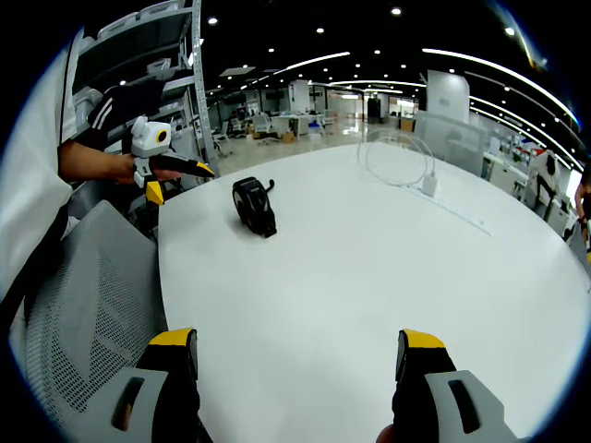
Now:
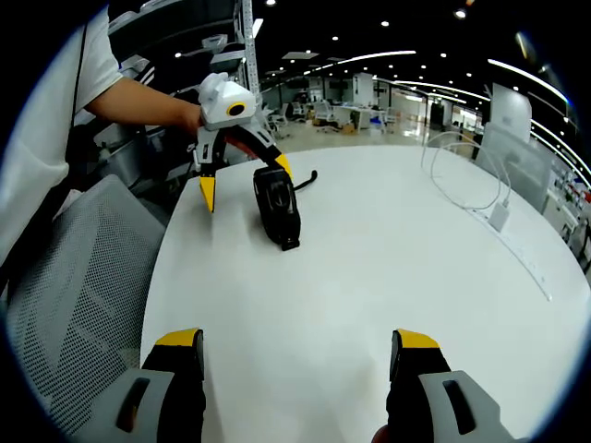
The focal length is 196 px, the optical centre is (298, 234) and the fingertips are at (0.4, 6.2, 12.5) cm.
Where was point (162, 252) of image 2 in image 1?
[162, 264]
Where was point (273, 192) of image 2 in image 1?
[253, 196]
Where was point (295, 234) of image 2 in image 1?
[273, 224]
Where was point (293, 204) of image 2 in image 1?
[267, 203]
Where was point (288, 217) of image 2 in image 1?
[265, 213]
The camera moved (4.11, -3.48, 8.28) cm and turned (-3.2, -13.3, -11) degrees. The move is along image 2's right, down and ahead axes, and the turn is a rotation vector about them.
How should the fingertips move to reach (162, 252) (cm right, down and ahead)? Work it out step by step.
Same point in image 1: (162, 264)
Lens distortion: noticeable, but triangulation still works here
Corrected for the turn = (162, 264) rotated by (3.2, 13.3, 11) degrees = (219, 231)
Shift in x = 219 - 162 = 57 px
Pixels from centre = 219 - 298 = -79 px
Depth = (focal length * move right - pixels from centre * move ahead) / shift = (196 * 4.11 - (-79) * 8.28) / 57 = (805.56 - (-654.12)) / 57 = 1459.68 / 57 = 25.6 cm
Right of the camera ≈ -21.7 cm
Down from the camera ≈ 2.8 cm
Offset = (right, down, depth) - fingertips = (-21.7, 2.8, 25.6) - (0.4, 6.2, 12.5) = (-22.1, -3.4, 13.1) cm
Between the fingers? no
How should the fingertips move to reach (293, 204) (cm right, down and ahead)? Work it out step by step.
Same point in image 1: (267, 203)
Lens distortion: small
Corrected for the turn = (267, 203) rotated by (3.2, 13.3, 11) degrees = (320, 191)
Shift in x = 320 - 293 = 27 px
Pixels from centre = 320 - 298 = 22 px
Depth = (focal length * move right - pixels from centre * move ahead) / shift = (196 * 4.11 - 22 * 8.28) / 27 = (805.56 - 182.16) / 27 = 623.4 / 27 = 23.1 cm
Right of the camera = (x - centre x) * depth / focal length = (293 - 298) * 23.1 / 196 = -0.6 cm
Down from the camera = (y - centre y) * depth / focal length = (204 - 234) * 23.1 / 196 = -3.5 cm
Offset = (right, down, depth) - fingertips = (-0.6, -3.5, 23.1) - (0.4, 6.2, 12.5) = (-1.0, -9.7, 10.6) cm
Between the fingers? no
